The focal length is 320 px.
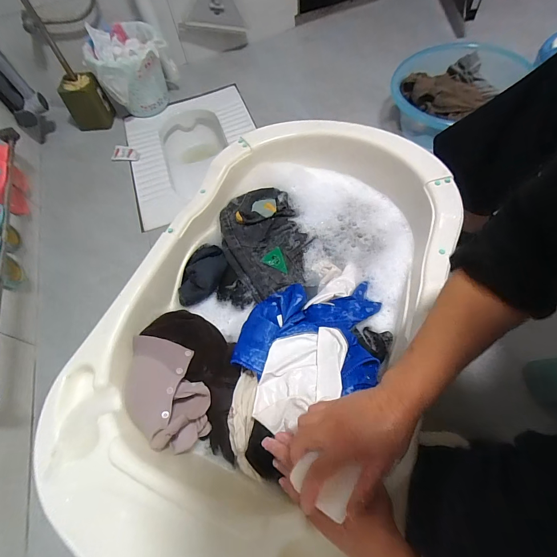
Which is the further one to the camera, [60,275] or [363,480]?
[60,275]

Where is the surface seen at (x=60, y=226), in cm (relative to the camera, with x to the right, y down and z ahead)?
(-63.5, -15.1, 92.5)

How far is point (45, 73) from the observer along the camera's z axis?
3.949ft

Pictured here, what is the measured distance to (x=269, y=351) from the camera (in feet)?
1.64

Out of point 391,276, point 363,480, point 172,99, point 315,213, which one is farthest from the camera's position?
point 172,99

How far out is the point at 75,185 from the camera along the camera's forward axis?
3.308 ft

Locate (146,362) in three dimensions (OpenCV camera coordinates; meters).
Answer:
(-0.213, 0.135, 0.513)

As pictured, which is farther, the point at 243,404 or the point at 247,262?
the point at 247,262

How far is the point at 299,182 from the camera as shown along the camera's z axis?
74.8 cm

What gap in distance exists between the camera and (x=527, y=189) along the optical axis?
10.81 inches

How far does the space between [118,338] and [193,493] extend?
27.3 cm

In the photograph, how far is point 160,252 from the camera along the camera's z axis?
602 mm

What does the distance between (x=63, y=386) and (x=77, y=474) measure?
131mm

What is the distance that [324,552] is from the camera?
0.37 meters

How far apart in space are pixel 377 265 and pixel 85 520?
1.984ft

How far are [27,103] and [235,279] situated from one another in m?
1.00

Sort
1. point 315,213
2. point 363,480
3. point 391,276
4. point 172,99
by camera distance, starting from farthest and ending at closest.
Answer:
point 172,99, point 315,213, point 391,276, point 363,480

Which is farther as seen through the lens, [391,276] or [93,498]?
[391,276]

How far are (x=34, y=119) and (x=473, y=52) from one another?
140.3 centimetres

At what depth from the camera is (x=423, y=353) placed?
13.37 inches

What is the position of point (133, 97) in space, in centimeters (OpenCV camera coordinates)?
(-50.7, -63.0, 110.8)

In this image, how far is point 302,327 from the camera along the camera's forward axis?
53.5 centimetres

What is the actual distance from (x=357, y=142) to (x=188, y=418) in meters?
0.65
